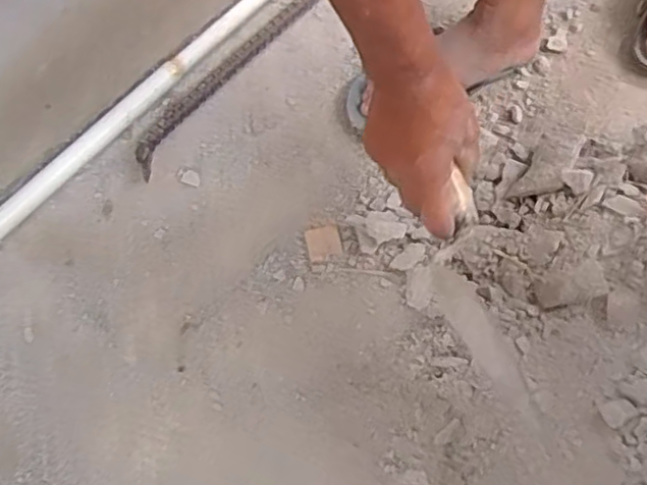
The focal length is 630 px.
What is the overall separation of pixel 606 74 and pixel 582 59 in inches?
1.33

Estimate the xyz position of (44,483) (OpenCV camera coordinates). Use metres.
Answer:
(-0.248, 0.214, 0.563)

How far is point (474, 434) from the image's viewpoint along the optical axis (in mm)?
554

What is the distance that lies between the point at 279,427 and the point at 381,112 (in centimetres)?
29.6

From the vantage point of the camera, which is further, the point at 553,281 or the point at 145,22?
the point at 145,22

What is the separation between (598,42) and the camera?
76.3cm

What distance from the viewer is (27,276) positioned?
65.6cm

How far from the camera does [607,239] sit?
593 millimetres

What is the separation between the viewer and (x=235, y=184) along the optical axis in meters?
0.70

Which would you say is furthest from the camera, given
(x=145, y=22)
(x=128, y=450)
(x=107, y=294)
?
(x=145, y=22)

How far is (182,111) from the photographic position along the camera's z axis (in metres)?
0.73

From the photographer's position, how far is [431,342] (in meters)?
0.60

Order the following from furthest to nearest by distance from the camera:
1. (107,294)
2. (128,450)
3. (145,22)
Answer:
1. (145,22)
2. (107,294)
3. (128,450)

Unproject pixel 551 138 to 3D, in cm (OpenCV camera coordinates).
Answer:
(25.3, -11.6, 70.3)

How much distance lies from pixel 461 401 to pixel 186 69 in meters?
0.49

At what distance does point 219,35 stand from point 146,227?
267 mm

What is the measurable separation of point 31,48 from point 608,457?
0.65m

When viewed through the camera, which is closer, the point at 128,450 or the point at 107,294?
the point at 128,450

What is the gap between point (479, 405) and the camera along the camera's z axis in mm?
561

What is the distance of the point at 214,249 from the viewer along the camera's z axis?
66.3 cm

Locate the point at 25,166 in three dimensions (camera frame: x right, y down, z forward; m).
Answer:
(-0.323, -0.082, 0.689)

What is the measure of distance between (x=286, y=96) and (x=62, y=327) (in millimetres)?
356

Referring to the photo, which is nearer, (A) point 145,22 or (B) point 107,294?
(B) point 107,294
